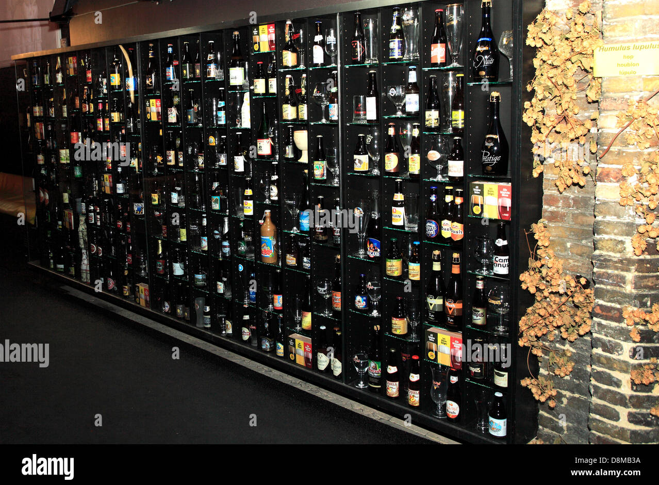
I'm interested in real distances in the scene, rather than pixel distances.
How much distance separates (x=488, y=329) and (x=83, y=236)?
14.9ft

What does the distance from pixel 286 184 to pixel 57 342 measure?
2.36 meters

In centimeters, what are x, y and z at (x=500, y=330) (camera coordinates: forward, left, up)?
(311, -88, -45)

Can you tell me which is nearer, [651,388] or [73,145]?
[651,388]

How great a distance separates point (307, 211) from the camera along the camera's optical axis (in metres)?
4.01

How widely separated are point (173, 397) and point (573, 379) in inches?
95.9

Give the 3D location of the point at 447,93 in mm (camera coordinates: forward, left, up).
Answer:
(3201, -624, 788)

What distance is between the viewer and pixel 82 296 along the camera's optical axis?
609cm

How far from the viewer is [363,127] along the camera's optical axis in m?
3.66

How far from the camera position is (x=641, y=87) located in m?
2.51

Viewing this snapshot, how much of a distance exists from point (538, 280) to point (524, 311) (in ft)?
0.59

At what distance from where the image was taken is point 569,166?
9.34 ft

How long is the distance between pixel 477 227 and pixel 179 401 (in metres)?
2.17

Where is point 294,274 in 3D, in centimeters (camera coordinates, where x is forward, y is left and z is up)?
(421, 24, -22)

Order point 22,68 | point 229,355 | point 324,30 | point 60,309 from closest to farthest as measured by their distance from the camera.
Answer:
point 324,30, point 229,355, point 60,309, point 22,68

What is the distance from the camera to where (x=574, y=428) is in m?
3.08

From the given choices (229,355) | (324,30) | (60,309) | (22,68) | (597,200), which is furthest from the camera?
(22,68)

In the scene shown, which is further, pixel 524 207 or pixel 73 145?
pixel 73 145

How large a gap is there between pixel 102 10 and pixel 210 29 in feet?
9.49

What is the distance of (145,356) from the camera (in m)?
4.58

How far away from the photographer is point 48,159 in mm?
6482

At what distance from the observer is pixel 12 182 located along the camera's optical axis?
363 inches

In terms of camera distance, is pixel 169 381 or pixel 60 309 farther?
pixel 60 309
